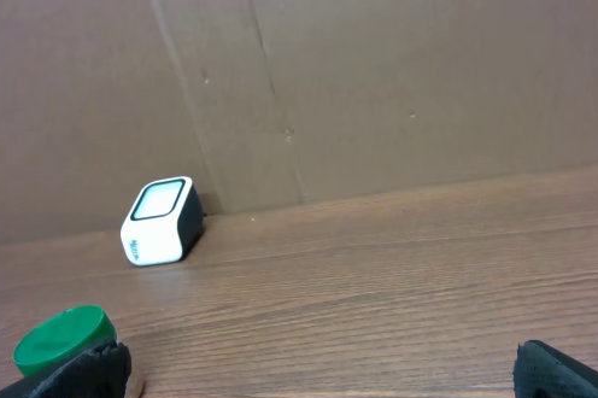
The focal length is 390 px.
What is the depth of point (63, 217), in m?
0.76
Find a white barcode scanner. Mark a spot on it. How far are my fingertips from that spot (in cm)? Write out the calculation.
Where the fingertips would meet: pixel (328, 359), depth ~ 9.5 cm
White barcode scanner: pixel (162, 228), depth ~ 54.2 cm
Ahead = object depth - fingertip depth = 54.2 - 9.5 = 44.7 cm
Right of the fingertips ~ -23.2 cm
Down from the fingertips ~ -1.7 cm
Distance = sqrt(ahead**2 + right**2 + down**2) = sqrt(44.7**2 + (-23.2)**2 + (-1.7)**2) = 50.4 cm
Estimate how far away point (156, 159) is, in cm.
66.9
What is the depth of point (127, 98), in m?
0.62
